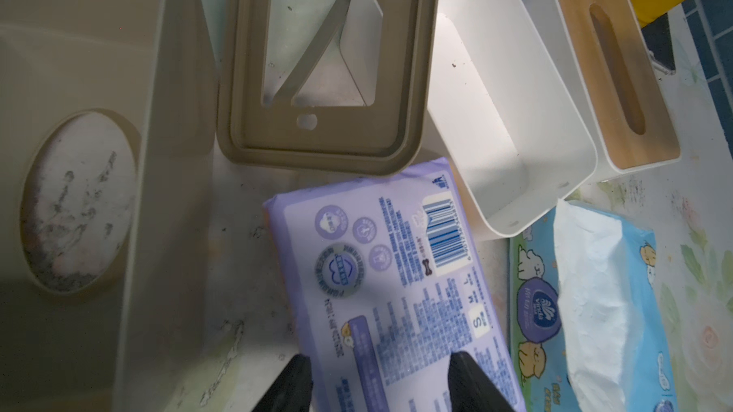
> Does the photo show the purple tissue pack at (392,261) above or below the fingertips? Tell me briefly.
In the photo, the purple tissue pack at (392,261) is above the fingertips.
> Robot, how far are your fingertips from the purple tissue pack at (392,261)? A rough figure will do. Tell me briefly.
From the fingertips, the distance to the purple tissue pack at (392,261) comes to 0.03 m.
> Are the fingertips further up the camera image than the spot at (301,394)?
Yes.
